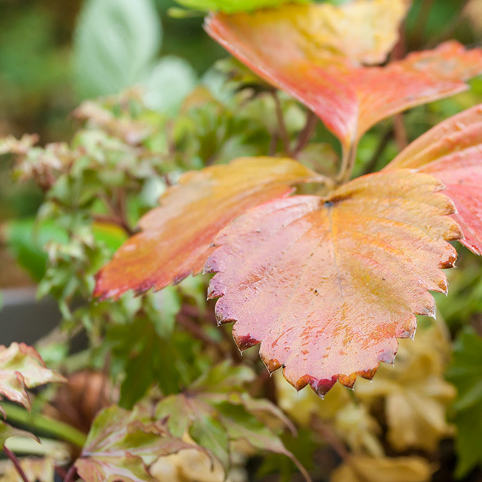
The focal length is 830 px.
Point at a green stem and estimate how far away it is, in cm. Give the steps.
Location: (44, 424)
Edge pixels: (1, 407), (86, 441)
Apparent size = sqrt((86 - 1)**2 + (441 - 407)**2) = 92 px
True size ~ 2.6 cm
Depth = focal length * true size / apparent size = 830 * 2.6 / 92 = 23.5 cm
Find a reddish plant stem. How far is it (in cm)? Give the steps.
Location: (281, 123)
Edge pixels: (274, 91), (288, 152)
Apparent size = sqrt((288 - 274)**2 + (152 - 91)**2) = 63 px
True size ~ 1.6 cm
Depth = focal length * true size / apparent size = 830 * 1.6 / 63 = 21.1 cm
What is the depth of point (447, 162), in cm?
18.0
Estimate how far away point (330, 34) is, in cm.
21.0
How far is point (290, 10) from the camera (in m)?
0.21
